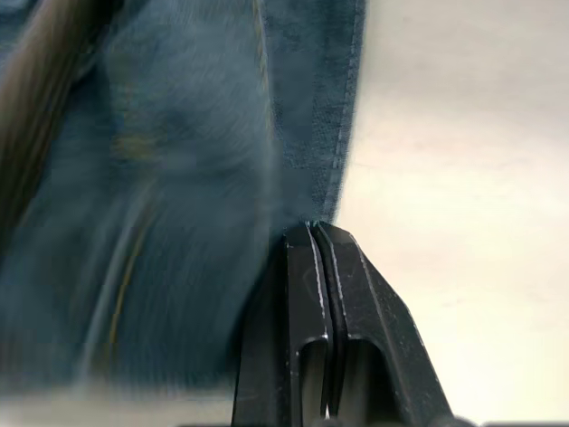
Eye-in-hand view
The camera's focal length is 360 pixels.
Depth-wise, how much farther is the spot at pixel <490, 47> than the spot at pixel <146, 198>, in inches? Tell me briefly.
Answer: by 1.6 in
is the spot at pixel <485, 148> behind the spot at pixel <148, 280> depth-wise
(yes/no)
Answer: yes
Depth check: is the spot at pixel <128, 318> in front of the spot at pixel <317, 20> from the camera's point of view? (yes/no)
Answer: yes
depth from camera for the spot at pixel <89, 315>
(in inches) Answer in a sentence.
Answer: I'd estimate 2.7 in.
The spot at pixel <148, 280> and the spot at pixel <490, 47>: distance, in inches? Tell me briefly.
Answer: Looks like 5.1 in.
